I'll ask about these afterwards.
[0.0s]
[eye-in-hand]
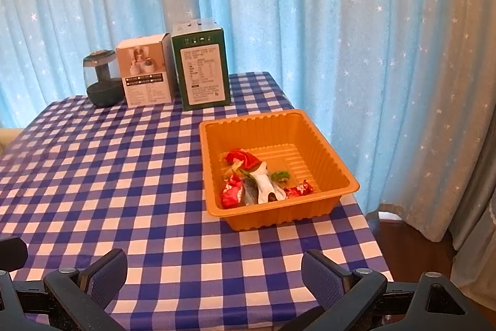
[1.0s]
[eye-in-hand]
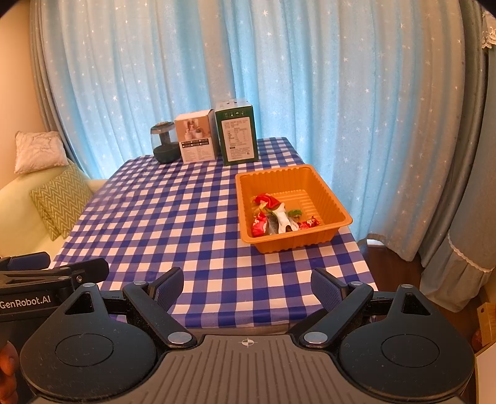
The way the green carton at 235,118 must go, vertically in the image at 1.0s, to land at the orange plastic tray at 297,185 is down.
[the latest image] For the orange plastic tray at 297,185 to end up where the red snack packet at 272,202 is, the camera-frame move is 8 centimetres left, 5 centimetres down and 6 centimetres back.
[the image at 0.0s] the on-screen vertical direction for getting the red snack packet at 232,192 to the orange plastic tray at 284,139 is up
